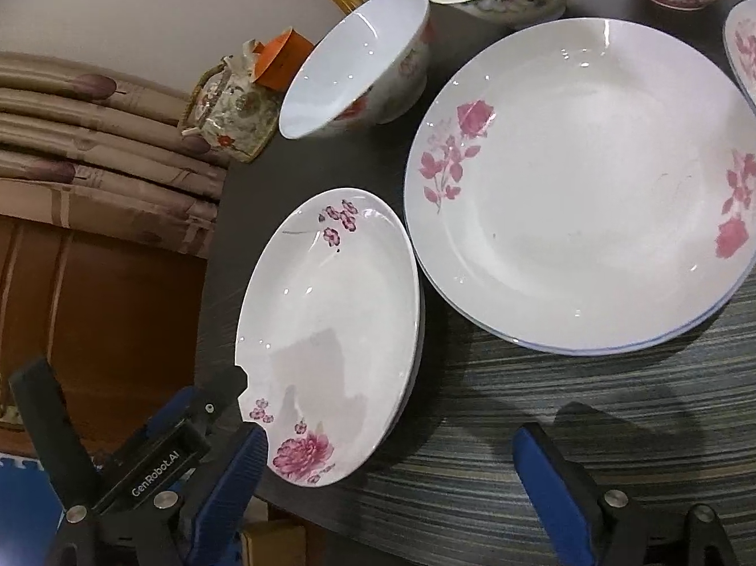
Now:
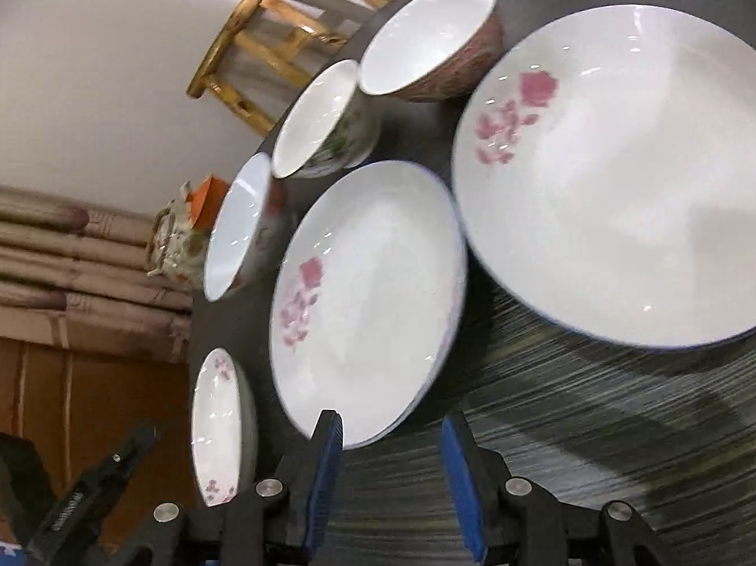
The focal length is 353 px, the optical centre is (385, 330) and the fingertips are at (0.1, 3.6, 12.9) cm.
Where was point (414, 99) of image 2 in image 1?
out of view
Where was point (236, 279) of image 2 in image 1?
[353, 108]
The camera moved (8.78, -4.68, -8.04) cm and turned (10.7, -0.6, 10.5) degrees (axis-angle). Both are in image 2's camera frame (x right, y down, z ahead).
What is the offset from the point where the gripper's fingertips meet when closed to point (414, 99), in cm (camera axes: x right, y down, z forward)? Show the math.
In image 1: out of view, so can't triangulate
Depth by eye ≈ 18.5 cm
Right of the camera ≈ 1.8 cm
Down from the camera ≈ -14.4 cm
From the fingertips = (right, down, depth) − fingertips = (1.8, -14.4, 18.5) − (0.1, 3.6, 12.9) = (1.7, -18.0, 5.6) cm
Would closing now pinch that exact spot? no
